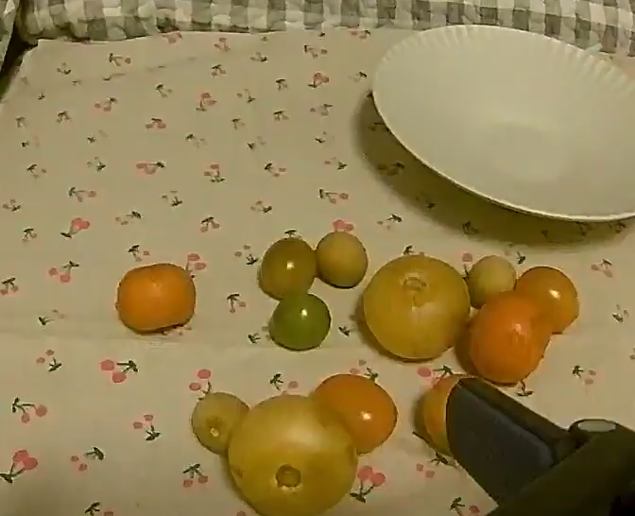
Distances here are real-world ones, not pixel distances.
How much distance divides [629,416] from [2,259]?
0.350 m

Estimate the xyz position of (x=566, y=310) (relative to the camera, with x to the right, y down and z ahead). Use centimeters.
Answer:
(13.0, 2.8, 35.0)

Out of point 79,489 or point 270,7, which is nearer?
point 79,489

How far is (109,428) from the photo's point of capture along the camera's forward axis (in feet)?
1.004

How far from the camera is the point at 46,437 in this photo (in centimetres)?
29.9

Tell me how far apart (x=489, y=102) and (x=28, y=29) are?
0.372m

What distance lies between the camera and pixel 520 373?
32.5 cm

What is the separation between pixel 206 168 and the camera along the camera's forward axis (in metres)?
0.440

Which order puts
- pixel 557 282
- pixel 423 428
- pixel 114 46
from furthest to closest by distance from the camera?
pixel 114 46 → pixel 557 282 → pixel 423 428

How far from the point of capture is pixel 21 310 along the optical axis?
0.350 m

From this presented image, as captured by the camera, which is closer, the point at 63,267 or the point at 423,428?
the point at 423,428

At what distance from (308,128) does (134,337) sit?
20.4 centimetres

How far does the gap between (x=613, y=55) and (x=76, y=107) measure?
1.541 feet

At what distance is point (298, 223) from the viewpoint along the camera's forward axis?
409 millimetres

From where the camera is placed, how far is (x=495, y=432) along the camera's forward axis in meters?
0.119

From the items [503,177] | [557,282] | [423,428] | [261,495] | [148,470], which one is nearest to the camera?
[261,495]

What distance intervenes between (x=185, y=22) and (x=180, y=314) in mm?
304

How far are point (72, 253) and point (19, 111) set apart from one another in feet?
0.511

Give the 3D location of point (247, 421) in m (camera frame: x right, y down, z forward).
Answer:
(-0.027, 0.065, 0.273)

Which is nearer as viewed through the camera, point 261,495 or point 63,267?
point 261,495

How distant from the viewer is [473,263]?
1.301ft

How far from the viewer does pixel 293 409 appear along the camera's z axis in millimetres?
272

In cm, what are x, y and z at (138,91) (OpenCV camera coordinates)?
(-12.9, -12.1, 49.0)
